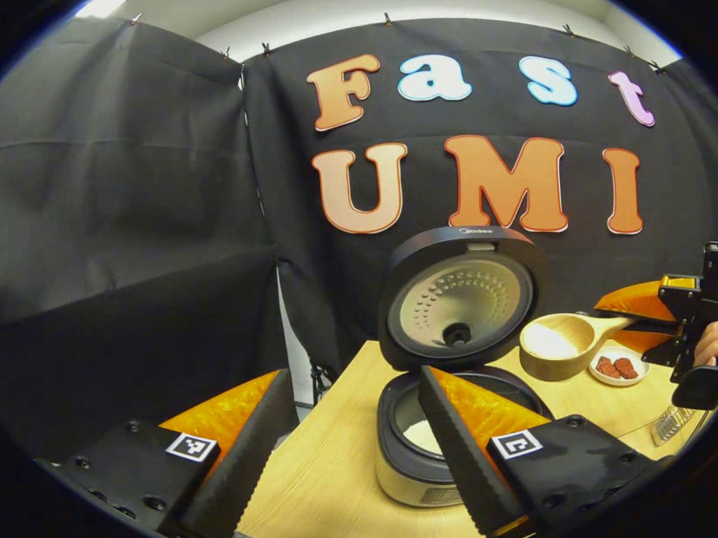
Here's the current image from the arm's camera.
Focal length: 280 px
Distance of the spot at pixel <350, 328> from the lens?
Answer: That's 112.8 centimeters.
I want to know how far the spot at pixel <352, 246> is from the camera.
Answer: The camera is 95.0 centimeters from the spot at pixel <352, 246>.
How much distance separates the camera from the spot at pixel <418, 223>?
Answer: Estimated at 81.9 centimeters.
Is the spot at pixel <223, 224> nearer to the camera than the spot at pixel <409, 300>, or the other way round?
Answer: The spot at pixel <409, 300>.
What's the range from the camera to the spot at pixel <422, 155>?
Answer: Approximately 74.9 centimeters.
